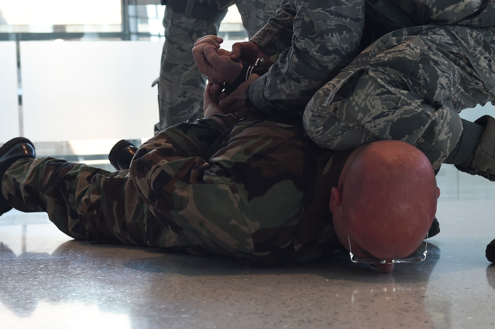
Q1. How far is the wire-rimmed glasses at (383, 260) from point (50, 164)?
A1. 2.9 feet.

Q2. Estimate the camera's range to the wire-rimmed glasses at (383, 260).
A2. 4.2 feet.

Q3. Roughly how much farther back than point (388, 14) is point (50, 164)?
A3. 1.3 feet.

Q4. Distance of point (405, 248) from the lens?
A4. 4.1 feet.

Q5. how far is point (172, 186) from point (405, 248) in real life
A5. 1.5 feet.

